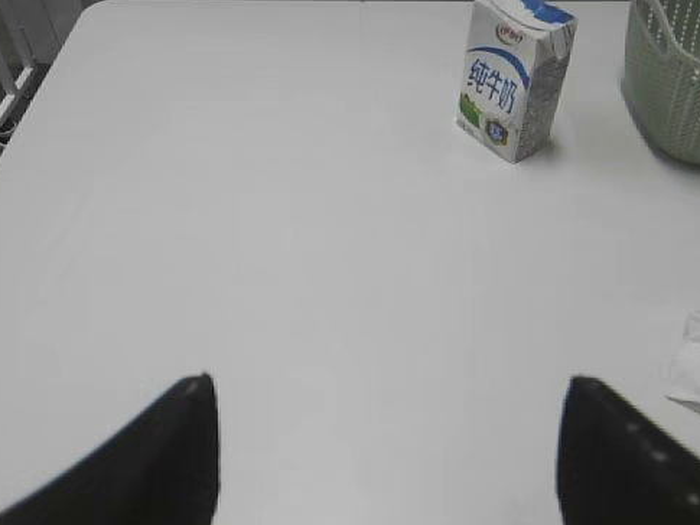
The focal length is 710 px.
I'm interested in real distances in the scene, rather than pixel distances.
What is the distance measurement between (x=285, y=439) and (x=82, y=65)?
15.67 inches

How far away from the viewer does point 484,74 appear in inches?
19.54

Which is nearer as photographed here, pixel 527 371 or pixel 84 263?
pixel 527 371

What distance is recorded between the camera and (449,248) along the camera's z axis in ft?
1.517

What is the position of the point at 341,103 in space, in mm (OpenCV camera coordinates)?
(-7, -129, 568)

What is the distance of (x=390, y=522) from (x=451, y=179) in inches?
9.84

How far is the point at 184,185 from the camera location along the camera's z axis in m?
0.509

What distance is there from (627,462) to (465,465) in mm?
287

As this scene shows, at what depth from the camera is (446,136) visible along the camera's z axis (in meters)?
0.538

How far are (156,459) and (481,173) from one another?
0.443m

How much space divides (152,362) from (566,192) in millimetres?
298

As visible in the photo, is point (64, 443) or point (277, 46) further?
point (277, 46)

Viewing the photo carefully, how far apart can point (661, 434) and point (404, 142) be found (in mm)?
453

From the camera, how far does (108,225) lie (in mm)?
485

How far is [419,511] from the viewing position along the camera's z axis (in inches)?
13.86

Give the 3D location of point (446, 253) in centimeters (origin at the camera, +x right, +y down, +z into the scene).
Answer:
(6.3, -0.6, 46.1)

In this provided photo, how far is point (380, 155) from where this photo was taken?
52.6 cm

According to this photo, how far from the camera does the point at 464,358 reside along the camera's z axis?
1.338ft

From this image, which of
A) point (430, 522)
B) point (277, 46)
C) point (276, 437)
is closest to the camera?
point (430, 522)

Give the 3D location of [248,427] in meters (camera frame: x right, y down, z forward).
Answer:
(-0.054, 0.088, 0.384)

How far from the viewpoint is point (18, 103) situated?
62.18 inches

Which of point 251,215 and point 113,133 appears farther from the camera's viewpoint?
point 113,133

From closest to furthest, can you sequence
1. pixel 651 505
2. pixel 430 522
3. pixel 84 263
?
pixel 651 505 → pixel 430 522 → pixel 84 263
